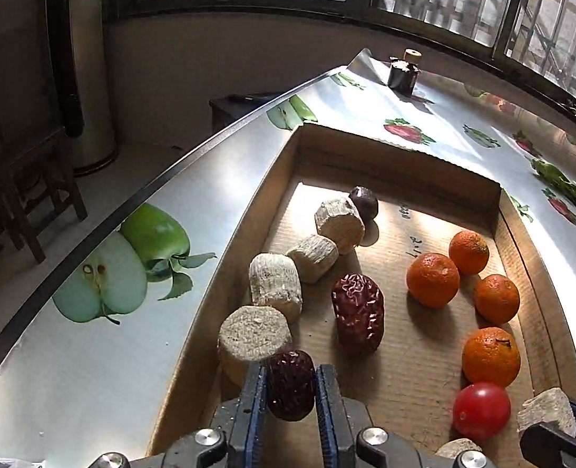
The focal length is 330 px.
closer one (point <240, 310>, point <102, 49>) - Point <240, 310>
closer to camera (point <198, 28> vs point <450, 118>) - Point <450, 118>
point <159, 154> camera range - 70.1 inches
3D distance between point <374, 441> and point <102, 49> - 77.4 inches
